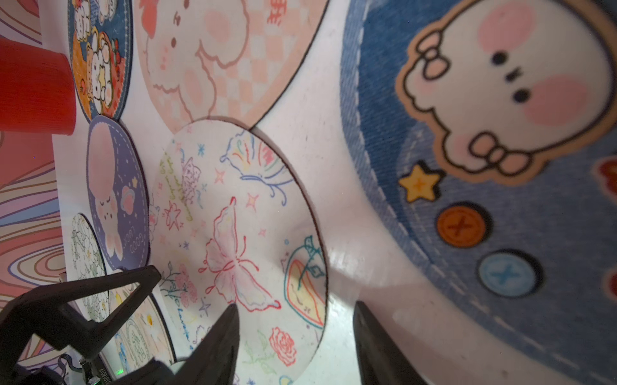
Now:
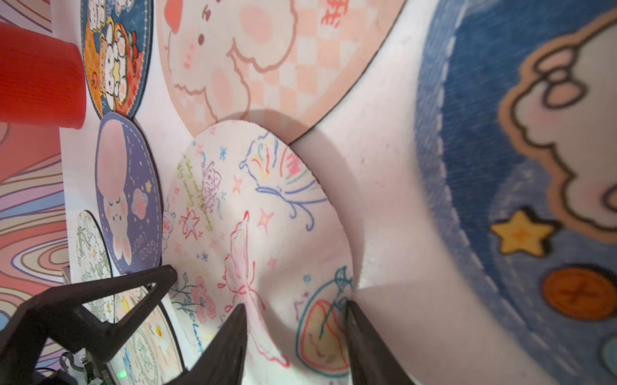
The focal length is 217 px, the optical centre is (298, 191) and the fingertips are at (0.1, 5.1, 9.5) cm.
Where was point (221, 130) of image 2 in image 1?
[197, 128]
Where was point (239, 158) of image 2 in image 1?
[219, 153]
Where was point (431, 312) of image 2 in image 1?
[365, 261]
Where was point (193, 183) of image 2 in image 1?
[174, 177]
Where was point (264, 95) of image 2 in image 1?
[227, 88]
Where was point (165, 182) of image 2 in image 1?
[149, 177]
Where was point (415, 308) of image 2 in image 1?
[353, 259]
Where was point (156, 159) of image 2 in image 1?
[141, 156]
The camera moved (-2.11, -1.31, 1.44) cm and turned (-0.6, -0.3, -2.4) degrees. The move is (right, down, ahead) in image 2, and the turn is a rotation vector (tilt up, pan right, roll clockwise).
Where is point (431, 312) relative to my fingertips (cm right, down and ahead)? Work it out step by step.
Same point in image 1: (365, 261)
Lens distortion: small
Without the rotation = (365, 261) rotated by (0.6, 0.3, 2.4) degrees = (363, 261)
Shift in x = 363 − 431 = -68 px
Pixels from centre = 363 − 298 = 65 px
Depth = (focal length × move right − pixels from centre × move ahead) / shift = (217 × (-2.11) − 65 × 1.44) / (-68) = (-457.87 − 93.6) / (-68) = -551.47 / (-68) = 8.1 cm
Right of the camera ≈ 5.0 cm
Down from the camera ≈ 4.3 cm
From the fingertips = (right, down, depth) − fingertips = (5.0, 4.3, 8.1) − (0.1, 5.1, 9.5) = (4.9, -0.8, -1.4) cm
Between the fingers? maybe
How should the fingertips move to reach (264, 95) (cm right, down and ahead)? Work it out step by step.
Same point in image 1: (227, 88)
Lens distortion: small
Without the rotation = (227, 88) rotated by (0.6, 0.3, 2.4) degrees = (232, 82)
Shift in x = 232 − 264 = -32 px
Pixels from centre = 232 − 298 = -66 px
Depth = (focal length × move right − pixels from centre × move ahead) / shift = (217 × (-2.11) − (-66) × 1.44) / (-32) = (-457.87 − (-95.04)) / (-32) = -362.83 / (-32) = 11.3 cm
Right of the camera ≈ -1.8 cm
Down from the camera ≈ -4.7 cm
From the fingertips = (right, down, depth) − fingertips = (-1.8, -4.7, 11.3) − (0.1, 5.1, 9.5) = (-1.9, -9.8, 1.8) cm
Between the fingers? no
